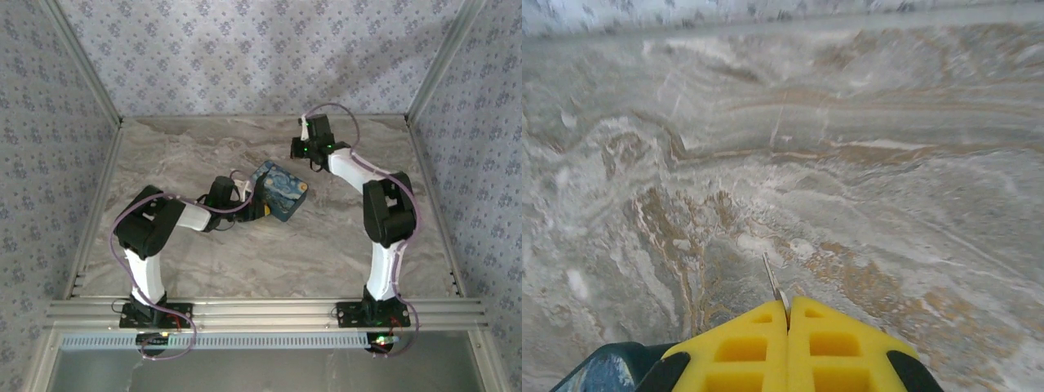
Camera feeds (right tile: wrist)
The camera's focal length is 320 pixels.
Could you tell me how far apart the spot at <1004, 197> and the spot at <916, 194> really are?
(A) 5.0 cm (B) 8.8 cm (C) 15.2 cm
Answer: (A) 5.0 cm
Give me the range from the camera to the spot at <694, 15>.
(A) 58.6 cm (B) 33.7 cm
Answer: (B) 33.7 cm
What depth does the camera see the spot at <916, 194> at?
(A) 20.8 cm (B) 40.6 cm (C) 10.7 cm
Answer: (A) 20.8 cm
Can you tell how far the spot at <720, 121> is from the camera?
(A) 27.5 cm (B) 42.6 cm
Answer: (A) 27.5 cm
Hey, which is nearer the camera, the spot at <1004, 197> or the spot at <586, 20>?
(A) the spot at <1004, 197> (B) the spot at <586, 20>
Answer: (A) the spot at <1004, 197>
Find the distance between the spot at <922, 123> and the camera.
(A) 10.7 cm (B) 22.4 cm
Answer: (B) 22.4 cm
